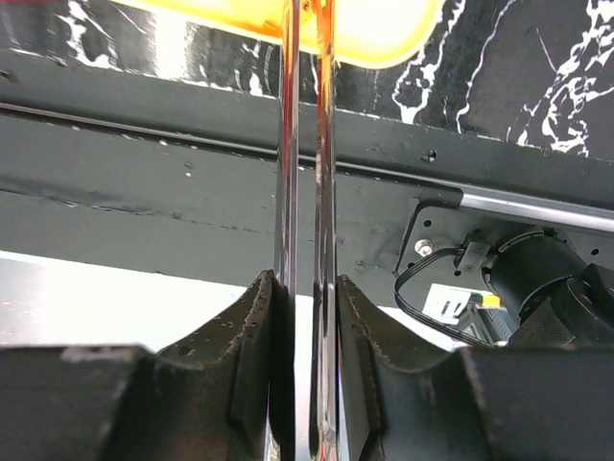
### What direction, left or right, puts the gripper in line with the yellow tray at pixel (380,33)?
Right, that's it.

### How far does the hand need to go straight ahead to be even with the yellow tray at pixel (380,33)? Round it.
About 16 cm along the axis.

